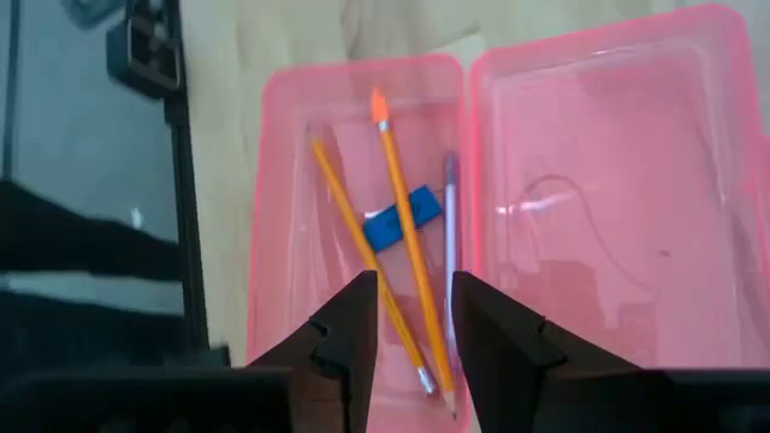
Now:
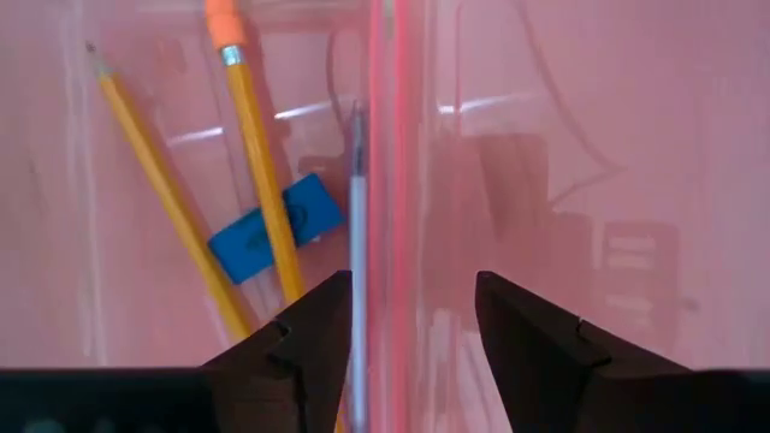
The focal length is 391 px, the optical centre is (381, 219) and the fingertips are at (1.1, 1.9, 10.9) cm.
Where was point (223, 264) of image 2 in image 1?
[368, 239]
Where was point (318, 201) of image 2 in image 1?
[427, 199]
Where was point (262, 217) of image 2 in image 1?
[396, 209]
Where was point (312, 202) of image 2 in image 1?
[423, 200]
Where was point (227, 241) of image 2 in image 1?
[373, 224]
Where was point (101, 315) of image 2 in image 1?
[296, 268]
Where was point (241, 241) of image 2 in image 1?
[382, 223]
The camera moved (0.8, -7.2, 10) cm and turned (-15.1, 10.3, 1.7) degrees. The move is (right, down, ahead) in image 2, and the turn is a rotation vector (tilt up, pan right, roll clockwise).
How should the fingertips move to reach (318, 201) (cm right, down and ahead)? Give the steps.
Match in image 1: (427, 199)
Lens distortion: small
Corrected for the turn = (427, 199) rotated by (15.1, -10.3, -1.7) degrees = (354, 91)
Parallax in y = 91 - 201 = -110 px
Pixels from centre = 91 - 219 = -128 px
Depth = (focal length * move down - pixels from centre * move ahead) / parallax = (391 * (-7.2) - (-128) * 10) / (-110) = (-2815.2 - (-1280)) / (-110) = -1535.2 / (-110) = 14.0 cm
Right of the camera = (x - centre x) * depth / focal length = (318 - 381) * 14.0 / 391 = -2.3 cm
Down from the camera = (y - centre y) * depth / focal length = (201 - 219) * 14.0 / 391 = -0.6 cm
Offset = (right, down, depth) - fingertips = (-2.3, -0.6, 14.0) - (1.1, 1.9, 10.9) = (-3.4, -2.5, 3.1) cm
Between the fingers? no
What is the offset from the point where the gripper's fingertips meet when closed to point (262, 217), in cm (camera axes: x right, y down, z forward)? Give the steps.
Match in image 1: (396, 209)
Lens distortion: small
Corrected for the turn = (396, 209) rotated by (15.1, -10.3, -1.7) degrees = (322, 102)
Parallax in y = 102 - 217 = -115 px
Pixels from centre = 102 - 219 = -117 px
Depth = (focal length * move down - pixels from centre * move ahead) / parallax = (391 * (-7.2) - (-117) * 10) / (-115) = (-2815.2 - (-1170)) / (-115) = -1645.2 / (-115) = 14.3 cm
Right of the camera = (x - centre x) * depth / focal length = (262 - 381) * 14.3 / 391 = -4.4 cm
Down from the camera = (y - centre y) * depth / focal length = (217 - 219) * 14.3 / 391 = -0.1 cm
Offset = (right, down, depth) - fingertips = (-4.4, -0.1, 14.3) - (1.1, 1.9, 10.9) = (-5.5, -2.0, 3.4) cm
Between the fingers? no
